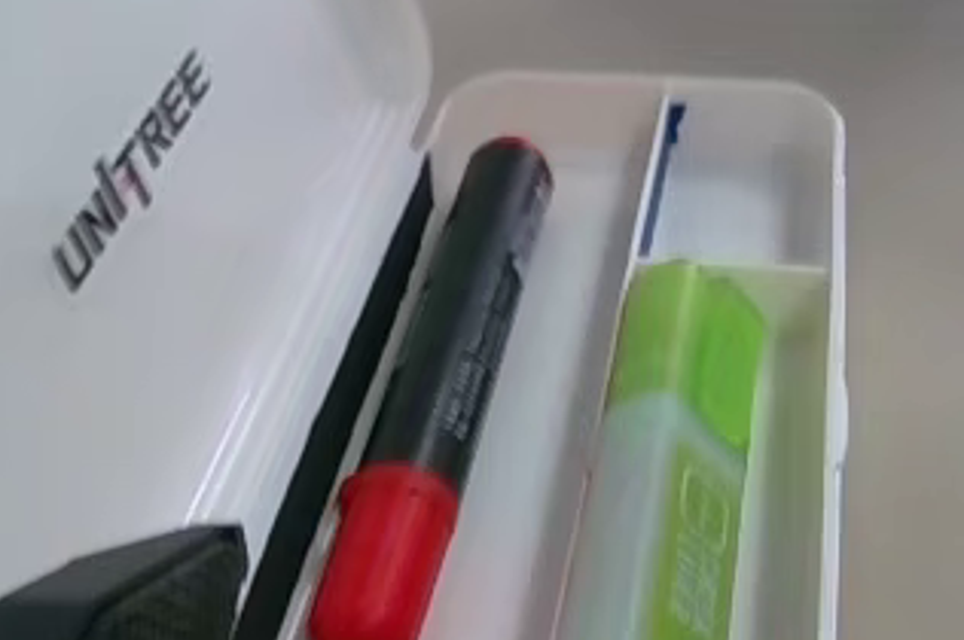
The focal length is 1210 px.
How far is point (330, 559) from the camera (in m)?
0.190
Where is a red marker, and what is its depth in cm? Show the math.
Location: (401, 501)
Endpoints: (384, 396), (481, 424)
Size in the image = √((481 - 384)² + (424 - 396)²) = 101 px
Physical size ≈ 1.7 cm
Distance from the camera = focal length · physical size / size in the image = 1210 · 1.7 / 101 = 20.4 cm
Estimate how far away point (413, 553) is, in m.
0.188
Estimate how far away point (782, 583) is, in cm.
18.8
